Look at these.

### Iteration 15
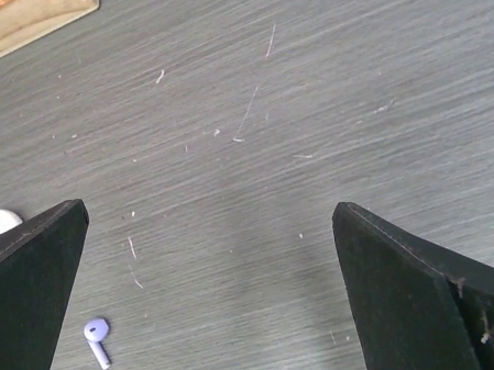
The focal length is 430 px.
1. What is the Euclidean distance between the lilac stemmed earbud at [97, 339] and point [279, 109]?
About 0.21 m
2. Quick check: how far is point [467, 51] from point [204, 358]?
About 0.26 m
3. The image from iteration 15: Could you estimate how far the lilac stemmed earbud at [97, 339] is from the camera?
About 0.30 m
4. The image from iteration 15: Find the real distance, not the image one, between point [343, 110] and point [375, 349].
About 0.21 m

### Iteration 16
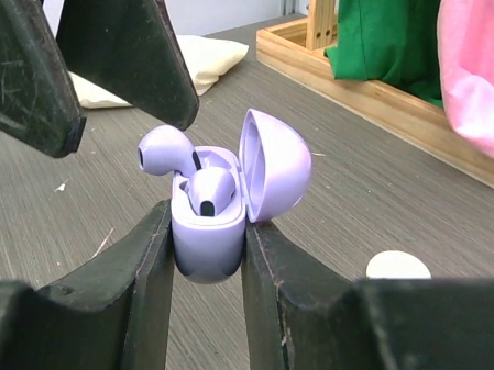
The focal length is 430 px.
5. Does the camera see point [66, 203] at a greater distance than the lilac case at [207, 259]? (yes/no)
Yes
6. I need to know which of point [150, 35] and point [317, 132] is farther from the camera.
Point [317, 132]
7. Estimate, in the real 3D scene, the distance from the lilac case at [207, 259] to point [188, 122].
About 0.07 m
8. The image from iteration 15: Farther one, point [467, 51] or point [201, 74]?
Point [201, 74]

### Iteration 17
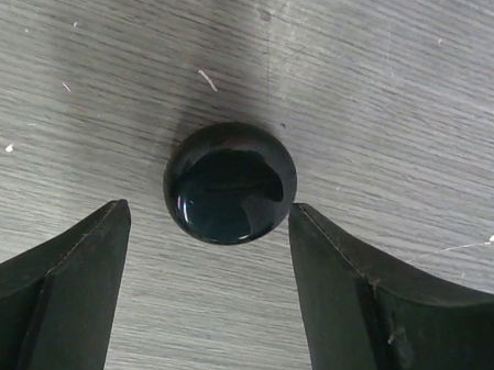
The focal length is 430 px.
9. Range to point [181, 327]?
About 0.21 m
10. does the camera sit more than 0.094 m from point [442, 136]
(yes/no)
Yes

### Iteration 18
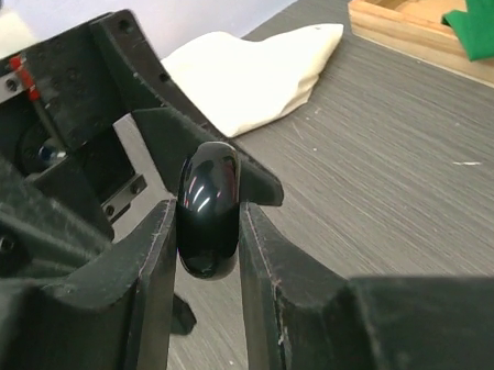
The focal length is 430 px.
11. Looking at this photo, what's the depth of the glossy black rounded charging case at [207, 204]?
About 0.13 m
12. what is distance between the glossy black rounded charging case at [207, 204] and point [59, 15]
About 0.60 m
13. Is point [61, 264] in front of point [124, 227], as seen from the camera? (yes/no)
Yes
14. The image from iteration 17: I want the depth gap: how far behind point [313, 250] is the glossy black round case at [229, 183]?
About 0.03 m
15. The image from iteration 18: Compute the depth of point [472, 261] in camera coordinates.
About 0.39 m
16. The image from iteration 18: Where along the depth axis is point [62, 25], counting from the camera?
About 0.61 m
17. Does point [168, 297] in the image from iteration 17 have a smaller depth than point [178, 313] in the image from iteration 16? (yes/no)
Yes
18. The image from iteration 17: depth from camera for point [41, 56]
About 0.14 m
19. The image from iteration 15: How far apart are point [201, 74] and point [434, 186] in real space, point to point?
About 0.18 m
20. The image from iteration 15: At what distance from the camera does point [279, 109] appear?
About 0.31 m
